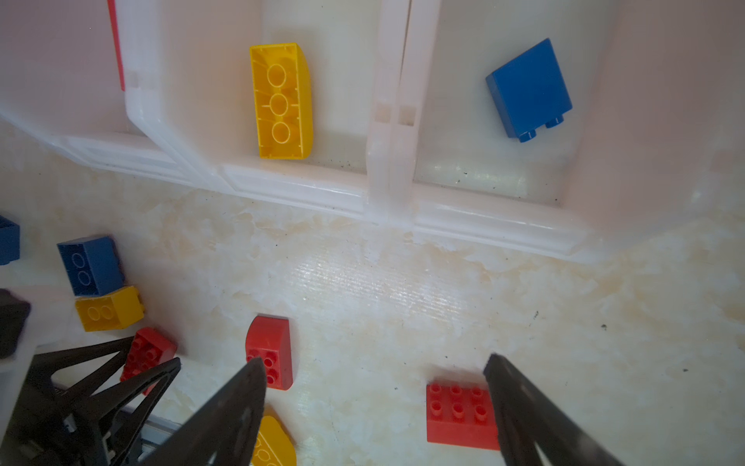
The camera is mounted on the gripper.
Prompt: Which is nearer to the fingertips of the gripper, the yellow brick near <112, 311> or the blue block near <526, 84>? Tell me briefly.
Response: The blue block is the closer one.

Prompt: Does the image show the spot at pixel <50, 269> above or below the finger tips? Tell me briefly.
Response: In the image, the spot at pixel <50, 269> is above the finger tips.

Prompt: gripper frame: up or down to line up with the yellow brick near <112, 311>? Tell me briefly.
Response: Shift down.

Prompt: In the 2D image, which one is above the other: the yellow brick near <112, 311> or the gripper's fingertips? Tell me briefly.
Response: In the 2D image, the yellow brick near <112, 311> is above the gripper's fingertips.

